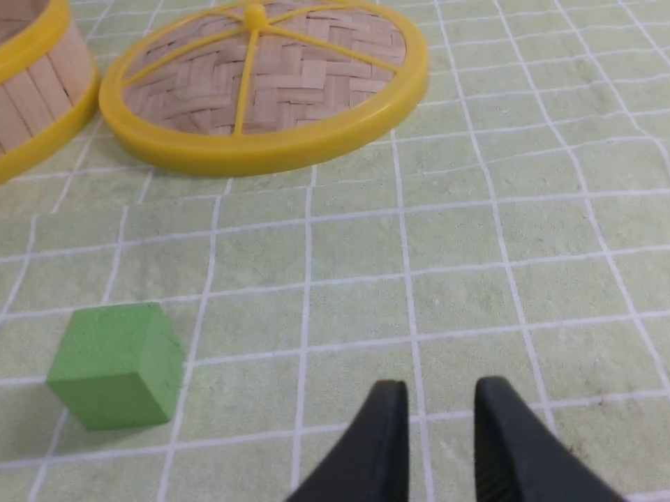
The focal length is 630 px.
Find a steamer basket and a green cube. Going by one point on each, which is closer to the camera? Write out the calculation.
Steamer basket: pixel (270, 82), depth ~ 39.0 cm
Green cube: pixel (115, 374), depth ~ 22.7 cm
Compare the depths: 22.7 < 39.0
Closer: green cube
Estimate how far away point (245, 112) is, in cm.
37.6
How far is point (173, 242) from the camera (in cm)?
32.6
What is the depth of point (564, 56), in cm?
45.9
